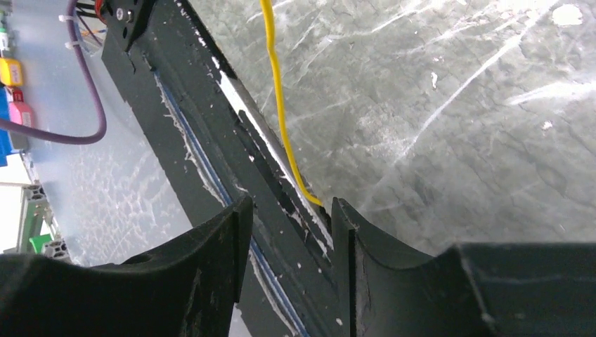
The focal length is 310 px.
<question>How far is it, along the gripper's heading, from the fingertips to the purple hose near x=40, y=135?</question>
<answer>0.077 meters</answer>
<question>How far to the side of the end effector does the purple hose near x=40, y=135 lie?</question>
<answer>0.186 meters to the left</answer>
